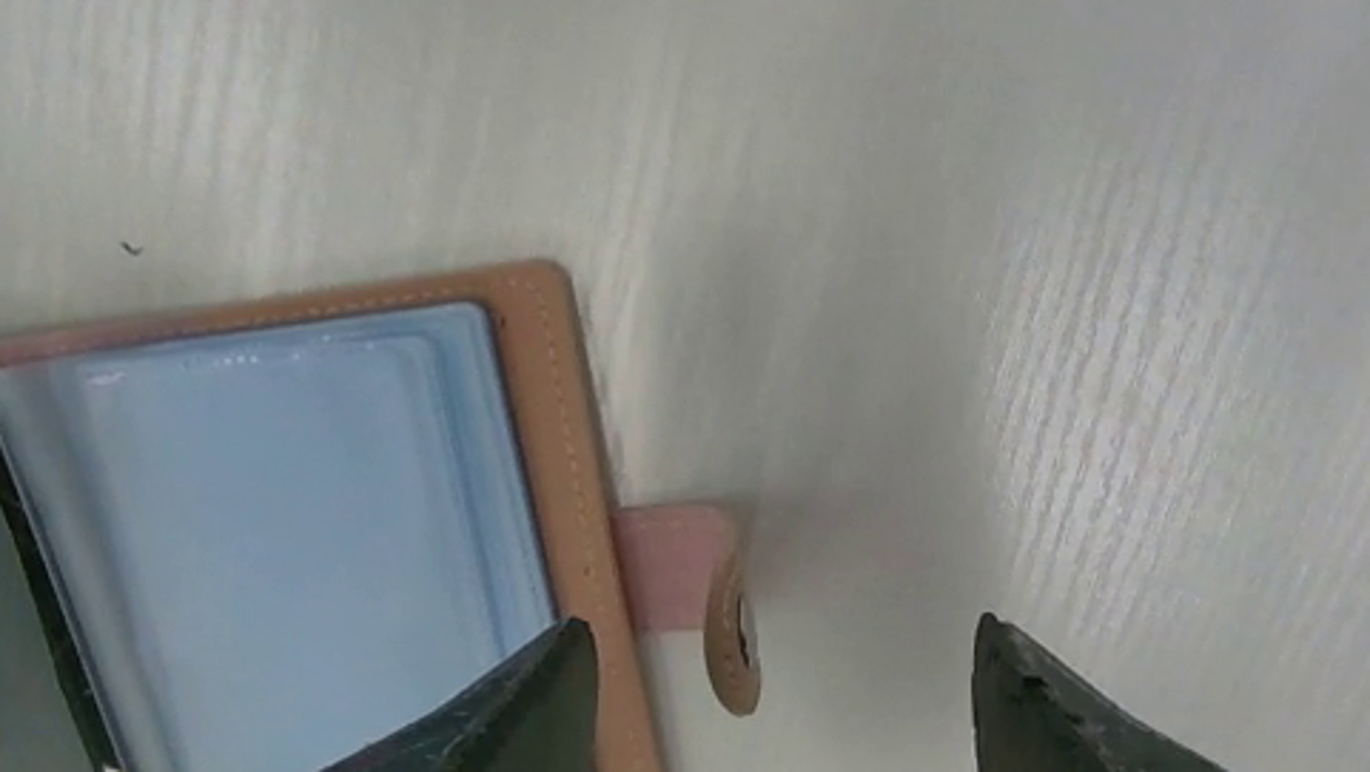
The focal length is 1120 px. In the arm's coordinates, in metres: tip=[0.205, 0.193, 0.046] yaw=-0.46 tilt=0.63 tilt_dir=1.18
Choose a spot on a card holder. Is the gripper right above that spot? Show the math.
Card holder: at (485, 525)
Going straight down, the gripper lands at: (797, 566)
Error right in the image ~ -0.048 m
Error up in the image ~ 0.007 m
Image right, in the arm's axes = (cos(yaw), sin(yaw)) = (cos(-0.46), sin(-0.46)) = (0.896, -0.444)
Image up, in the arm's axes = (-sin(yaw), cos(yaw)) = (0.444, 0.896)
Move = error right * image right + error up * image up = -0.048 * (0.896, -0.444) + 0.007 * (0.444, 0.896) = (-0.040, 0.028) m
New position = tip + move = (0.205, 0.193) + (-0.040, 0.028) = (0.165, 0.221) m
Length of the move = sqrt((-0.040)**2 + 0.028**2) = 0.049 m
Lined up (within 0.02 m)? 0.049 >= 0.02, so no
